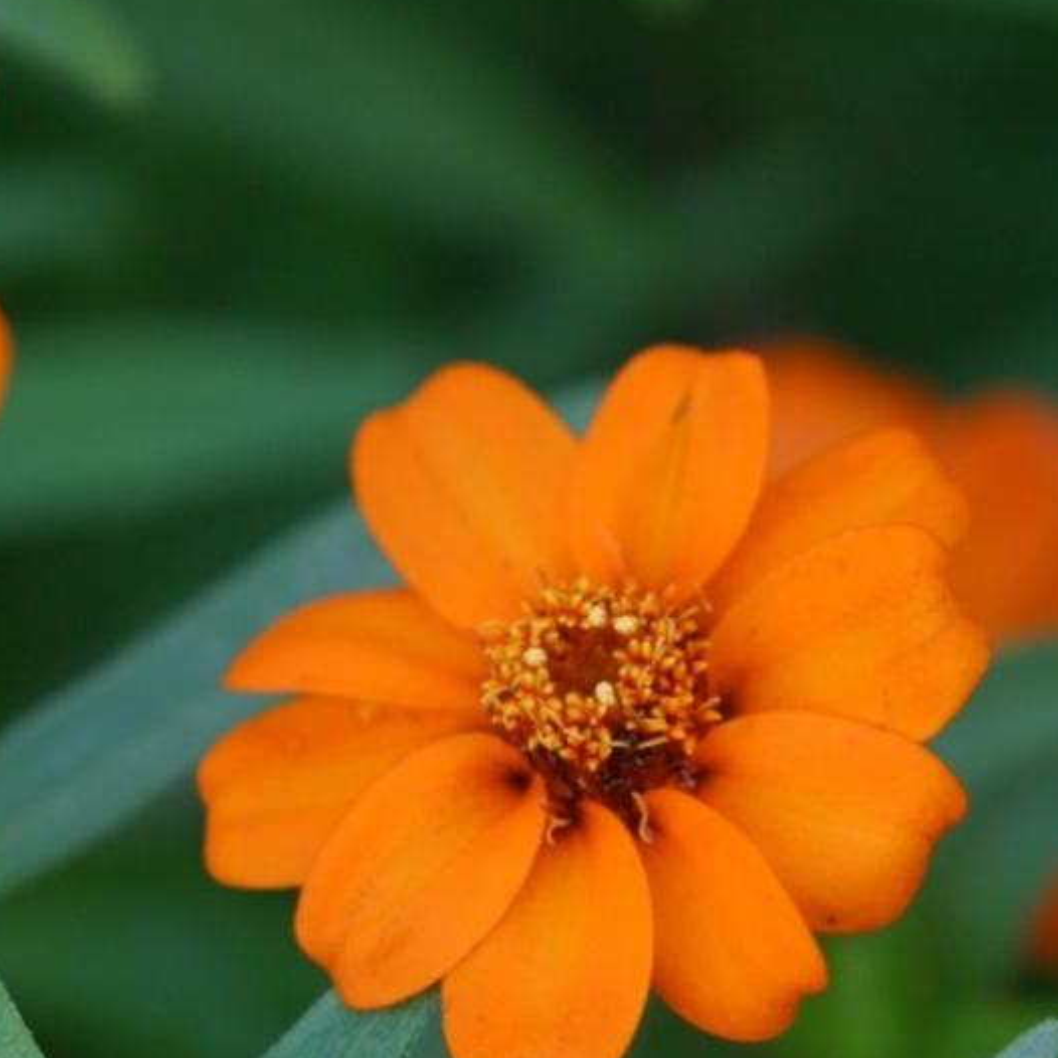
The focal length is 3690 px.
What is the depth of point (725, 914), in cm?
18.0
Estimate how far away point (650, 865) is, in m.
0.186
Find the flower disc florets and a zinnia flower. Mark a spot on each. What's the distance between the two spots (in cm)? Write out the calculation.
Flower disc florets: at (604, 692), depth ≈ 19.1 cm
Zinnia flower: at (604, 717), depth ≈ 19.2 cm
Difference in the image plane ≈ 0.1 cm
Depth difference = 19.2 - 19.1 = 0.1 cm
Distance = √(difference in the image plane² + depth difference²) = √(0.1² + 0.1²) = 0.1 cm
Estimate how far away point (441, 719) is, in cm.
19.3
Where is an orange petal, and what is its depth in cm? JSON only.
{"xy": [558, 968], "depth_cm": 18.0}
